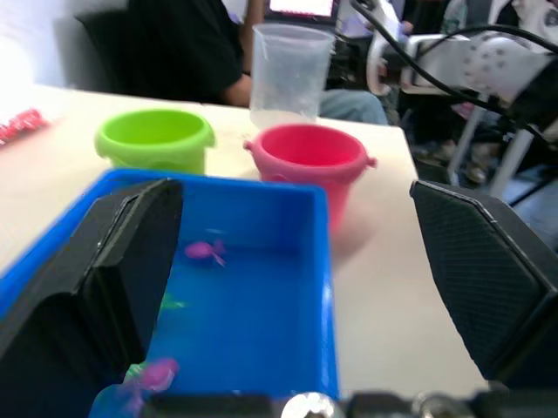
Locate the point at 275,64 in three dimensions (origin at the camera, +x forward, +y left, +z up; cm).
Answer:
(47.2, 0.2, 19.4)

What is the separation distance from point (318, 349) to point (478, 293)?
0.14 metres

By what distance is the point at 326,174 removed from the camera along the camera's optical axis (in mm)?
318

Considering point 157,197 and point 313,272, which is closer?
point 157,197

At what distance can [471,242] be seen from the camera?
7.2 centimetres

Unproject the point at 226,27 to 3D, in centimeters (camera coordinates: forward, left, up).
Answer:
(94.6, 14.0, 49.3)

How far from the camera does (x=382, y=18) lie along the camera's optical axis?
0.39 m

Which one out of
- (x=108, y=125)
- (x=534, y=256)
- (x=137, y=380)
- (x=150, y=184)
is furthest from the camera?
(x=108, y=125)

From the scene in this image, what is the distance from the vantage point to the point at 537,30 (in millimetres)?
337

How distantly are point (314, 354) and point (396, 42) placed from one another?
1.133ft

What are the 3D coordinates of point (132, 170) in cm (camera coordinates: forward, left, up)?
(31.8, 13.4, 3.3)

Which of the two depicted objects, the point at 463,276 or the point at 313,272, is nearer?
the point at 463,276

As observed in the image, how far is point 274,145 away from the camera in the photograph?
394mm

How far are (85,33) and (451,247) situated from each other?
103.8 centimetres

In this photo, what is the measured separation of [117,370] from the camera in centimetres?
6.6

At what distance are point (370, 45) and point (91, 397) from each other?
1.413 feet

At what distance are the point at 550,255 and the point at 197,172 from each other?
336 mm

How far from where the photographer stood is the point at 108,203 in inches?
2.82

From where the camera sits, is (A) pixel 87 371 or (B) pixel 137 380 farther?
(B) pixel 137 380

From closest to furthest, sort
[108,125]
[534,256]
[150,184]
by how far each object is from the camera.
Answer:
1. [534,256]
2. [150,184]
3. [108,125]

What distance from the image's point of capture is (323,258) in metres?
0.24

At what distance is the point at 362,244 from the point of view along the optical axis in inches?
14.89

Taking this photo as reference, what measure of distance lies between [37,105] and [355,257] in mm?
700
